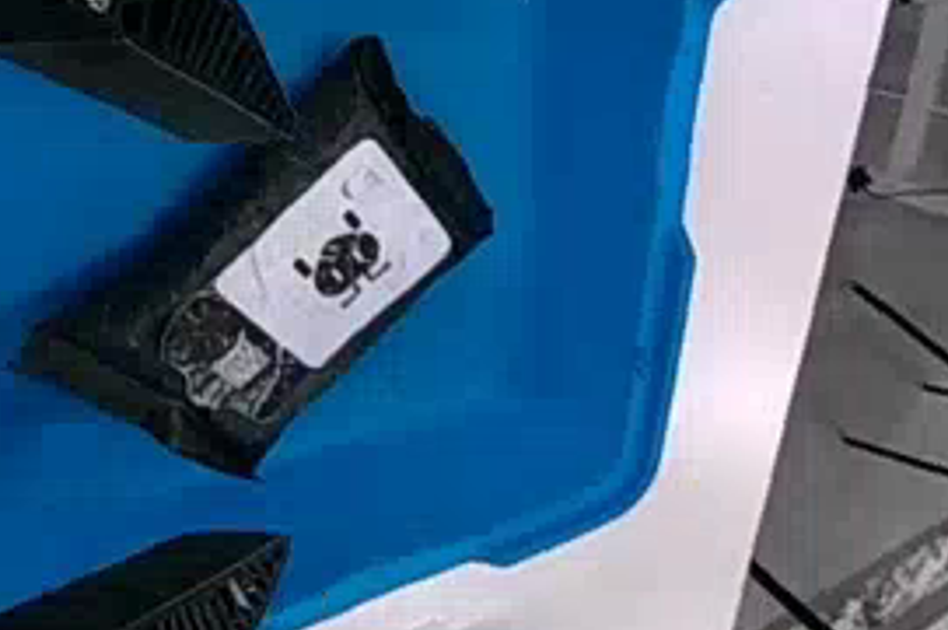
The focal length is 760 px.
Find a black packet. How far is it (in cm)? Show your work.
Location: (201, 348)
Edges: (128, 417), (438, 135)
Apparent size = sqrt((438 - 128)**2 + (417 - 135)**2) = 419 px
Real size ~ 12.8 cm
Depth = focal length * real size / apparent size = 760 * 12.8 / 419 = 23.2 cm
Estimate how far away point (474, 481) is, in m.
0.309
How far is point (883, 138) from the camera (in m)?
1.678
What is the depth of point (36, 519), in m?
0.247
